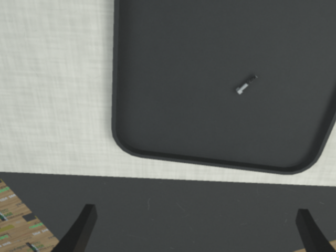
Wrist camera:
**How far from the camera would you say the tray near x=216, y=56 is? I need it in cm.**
Approx. 34.2 cm.

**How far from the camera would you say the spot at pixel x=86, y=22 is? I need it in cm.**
Approx. 33.8 cm.

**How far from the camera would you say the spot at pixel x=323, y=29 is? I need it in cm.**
Approx. 31.8 cm.

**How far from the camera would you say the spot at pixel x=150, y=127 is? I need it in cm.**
Approx. 39.4 cm.

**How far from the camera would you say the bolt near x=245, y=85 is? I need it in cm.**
Approx. 35.0 cm.

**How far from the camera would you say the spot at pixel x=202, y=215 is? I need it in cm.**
Approx. 47.2 cm.

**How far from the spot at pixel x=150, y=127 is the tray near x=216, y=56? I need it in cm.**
Approx. 13.0 cm.

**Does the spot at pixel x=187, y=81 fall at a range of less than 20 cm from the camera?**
Nope.

